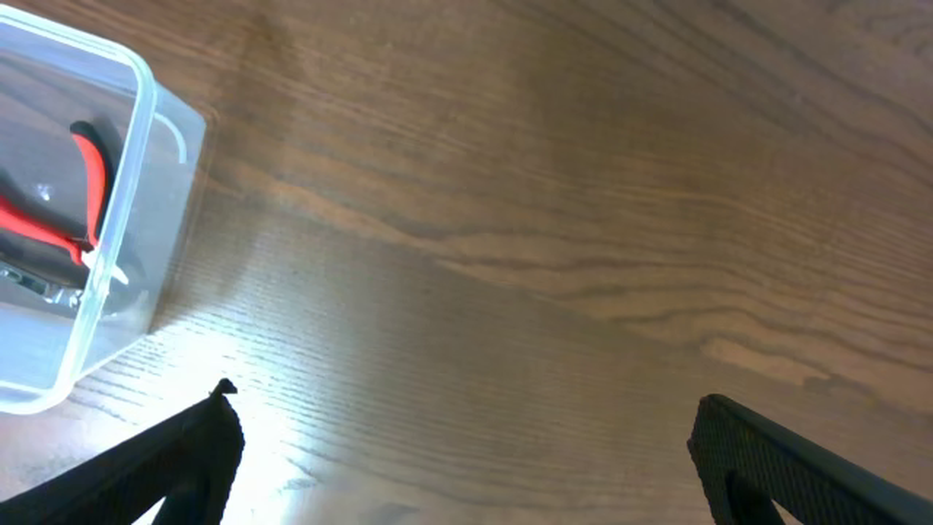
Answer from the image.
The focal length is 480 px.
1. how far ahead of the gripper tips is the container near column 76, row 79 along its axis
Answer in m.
~0.254 m
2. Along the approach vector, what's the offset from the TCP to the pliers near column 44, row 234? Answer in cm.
~20.9 cm
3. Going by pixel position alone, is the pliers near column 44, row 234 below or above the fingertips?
above
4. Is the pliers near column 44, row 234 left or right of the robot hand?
left
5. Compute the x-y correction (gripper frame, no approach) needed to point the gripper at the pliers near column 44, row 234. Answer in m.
0.272 m left; 0.039 m down
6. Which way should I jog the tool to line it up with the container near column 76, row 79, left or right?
left
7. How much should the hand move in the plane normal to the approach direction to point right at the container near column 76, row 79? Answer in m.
0.254 m left; 0.052 m up
